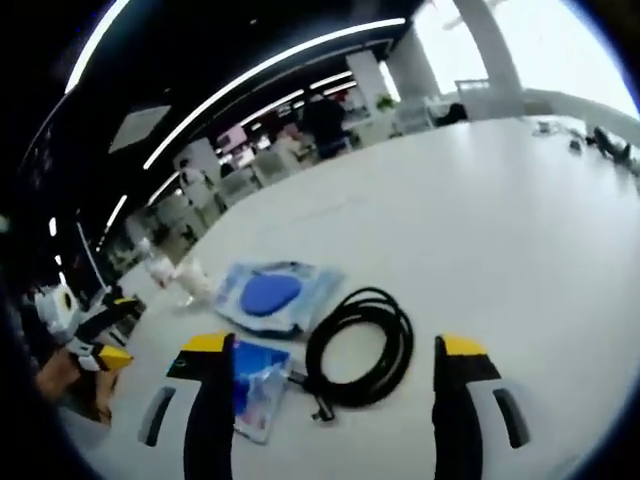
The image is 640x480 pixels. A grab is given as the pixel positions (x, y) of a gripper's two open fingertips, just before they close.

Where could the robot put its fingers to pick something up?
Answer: [[365, 349], [435, 346]]

